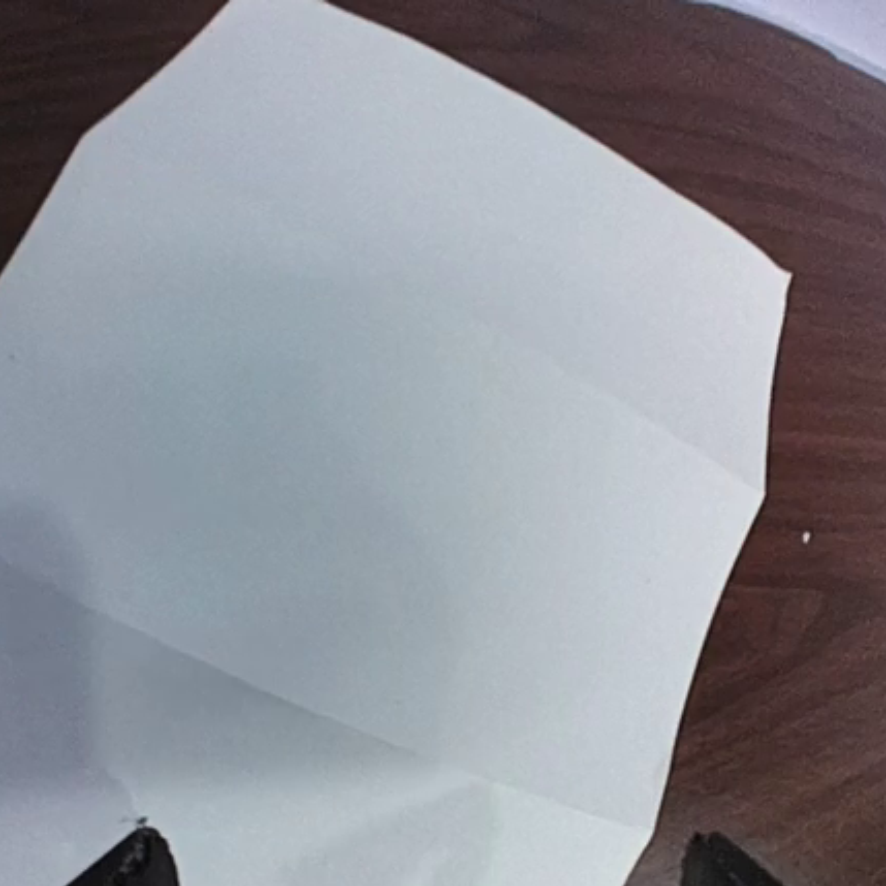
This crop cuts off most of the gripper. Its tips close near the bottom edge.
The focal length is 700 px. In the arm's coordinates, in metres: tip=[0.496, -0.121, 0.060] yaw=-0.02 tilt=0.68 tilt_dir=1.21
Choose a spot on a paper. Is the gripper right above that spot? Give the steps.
Paper: pixel (304, 525)
Going straight down, the gripper lands at: (372, 817)
Offset right in the image ≈ -0.015 m
Offset up in the image ≈ 0.060 m
Image right, in the arm's axes = (cos(yaw), sin(yaw)) = (cos(-0.02), sin(-0.02)) = (1.000, -0.020)
Image up, in the arm's axes = (-sin(yaw), cos(yaw)) = (0.020, 1.000)
Move = offset right × image right + offset up × image up = -0.015 × (1.000, -0.020) + 0.060 × (0.020, 1.000) = (-0.014, 0.060) m
Target = tip + move = (0.496, -0.121) + (-0.014, 0.060) = (0.482, -0.061) m
Length of the move = √((-0.014)² + 0.060²) = 0.062 m
Lined up (within 0.02 m)? 0.062 ≥ 0.02, so no
